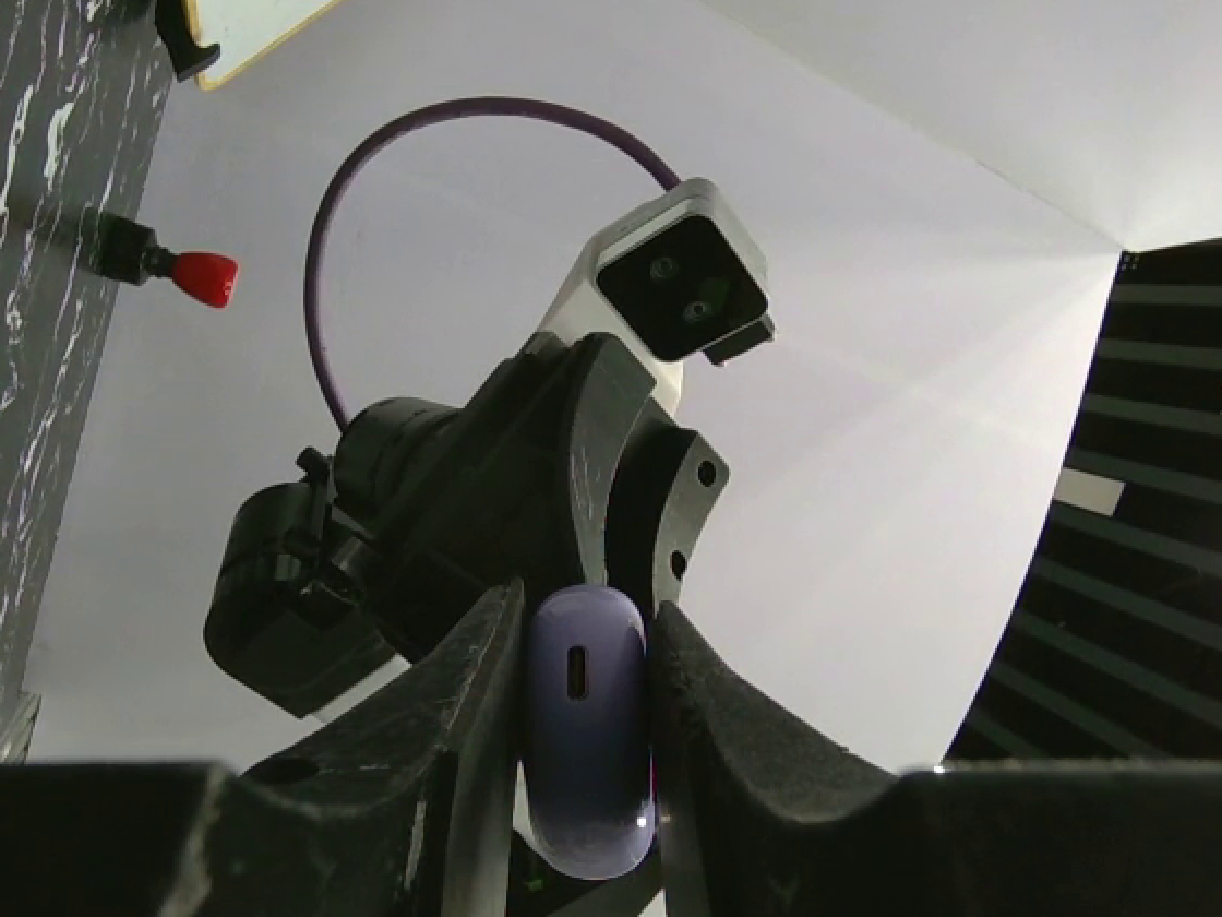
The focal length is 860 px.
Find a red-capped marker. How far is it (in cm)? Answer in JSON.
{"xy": [156, 260], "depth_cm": 55.7}
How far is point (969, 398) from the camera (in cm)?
91.3
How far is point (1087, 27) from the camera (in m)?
0.617
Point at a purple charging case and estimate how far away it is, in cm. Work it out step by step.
Position in the image: (585, 728)
Edge pixels: (579, 585), (591, 878)
Size in the image = sqrt((591 - 579)^2 + (878 - 585)^2) = 293 px
Physical size ≈ 4.7 cm
Distance from the camera = focal length * physical size / size in the image = 860 * 4.7 / 293 = 13.8 cm
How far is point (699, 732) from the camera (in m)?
0.084
